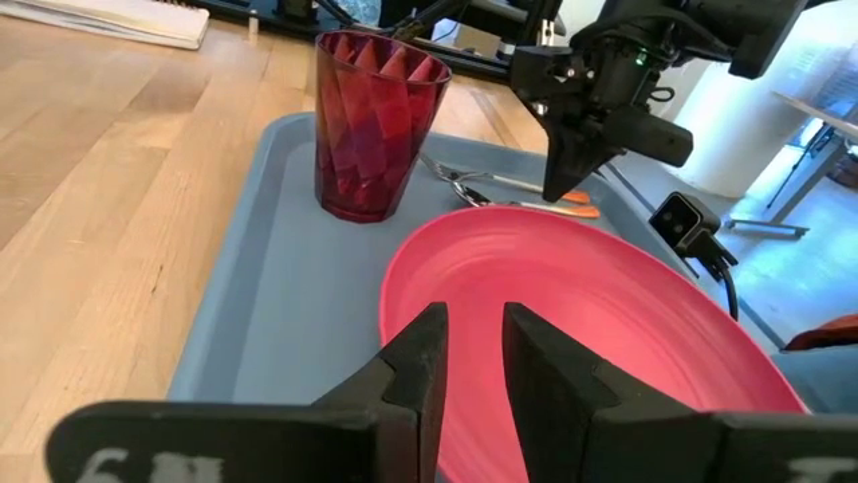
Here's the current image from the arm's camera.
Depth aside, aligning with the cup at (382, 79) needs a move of 0.041m to the left and 0.060m up.
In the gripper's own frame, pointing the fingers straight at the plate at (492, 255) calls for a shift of 0.035m to the right and 0.065m down.
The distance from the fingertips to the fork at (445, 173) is 0.332m.
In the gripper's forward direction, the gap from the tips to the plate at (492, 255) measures 0.214m.
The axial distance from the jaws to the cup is 0.181m.
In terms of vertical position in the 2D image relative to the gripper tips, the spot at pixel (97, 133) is further up.
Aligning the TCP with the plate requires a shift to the right.
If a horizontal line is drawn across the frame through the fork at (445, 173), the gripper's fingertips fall below it.
